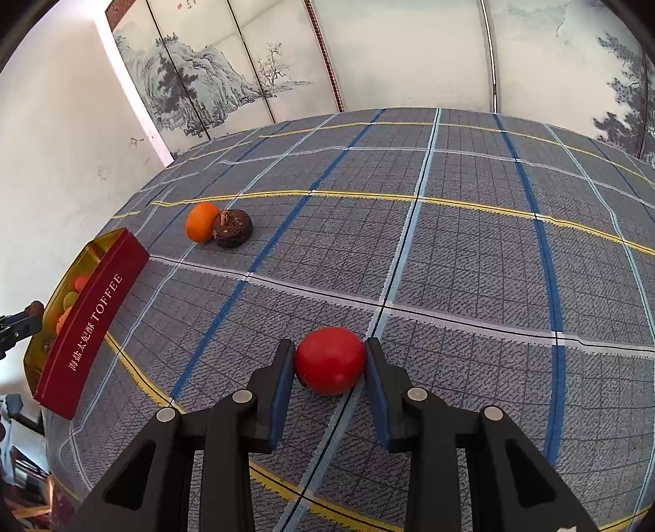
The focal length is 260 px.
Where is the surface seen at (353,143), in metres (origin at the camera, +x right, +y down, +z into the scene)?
(0.034, -0.163, 0.318)

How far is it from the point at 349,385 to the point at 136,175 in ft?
6.518

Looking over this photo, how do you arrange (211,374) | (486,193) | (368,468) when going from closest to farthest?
(368,468)
(211,374)
(486,193)

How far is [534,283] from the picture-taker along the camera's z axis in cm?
12.2

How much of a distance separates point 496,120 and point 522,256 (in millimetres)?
325

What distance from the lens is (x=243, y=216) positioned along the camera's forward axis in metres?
0.221

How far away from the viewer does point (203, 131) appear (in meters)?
1.263

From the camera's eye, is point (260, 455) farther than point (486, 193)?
No

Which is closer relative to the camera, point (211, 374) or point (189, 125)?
point (211, 374)

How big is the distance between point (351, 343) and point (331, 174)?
207 mm

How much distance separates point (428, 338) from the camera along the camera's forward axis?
0.121 metres

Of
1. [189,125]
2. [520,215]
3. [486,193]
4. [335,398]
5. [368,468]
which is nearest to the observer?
[368,468]

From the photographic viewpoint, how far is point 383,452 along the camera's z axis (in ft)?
0.293

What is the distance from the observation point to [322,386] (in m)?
0.100

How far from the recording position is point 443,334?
12.0 cm

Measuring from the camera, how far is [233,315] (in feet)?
0.543

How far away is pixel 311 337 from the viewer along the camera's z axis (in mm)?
109

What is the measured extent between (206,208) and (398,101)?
702mm

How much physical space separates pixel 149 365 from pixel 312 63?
0.929 metres

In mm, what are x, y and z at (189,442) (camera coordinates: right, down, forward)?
(-45, 56, 60)

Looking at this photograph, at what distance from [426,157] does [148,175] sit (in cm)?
193.0

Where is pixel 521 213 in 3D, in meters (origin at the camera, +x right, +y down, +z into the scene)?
(0.154, -0.045, 0.162)
